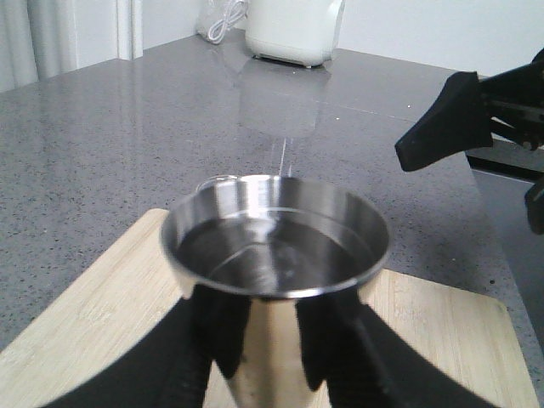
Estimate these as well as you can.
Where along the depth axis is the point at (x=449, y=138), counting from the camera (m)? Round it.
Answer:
0.28
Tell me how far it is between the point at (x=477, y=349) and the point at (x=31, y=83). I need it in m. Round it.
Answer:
0.64
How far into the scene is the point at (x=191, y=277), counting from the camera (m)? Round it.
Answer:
0.08
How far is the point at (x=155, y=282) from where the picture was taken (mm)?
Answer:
271
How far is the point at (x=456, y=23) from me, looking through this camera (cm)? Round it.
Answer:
111
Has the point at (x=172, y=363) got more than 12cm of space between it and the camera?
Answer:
nope
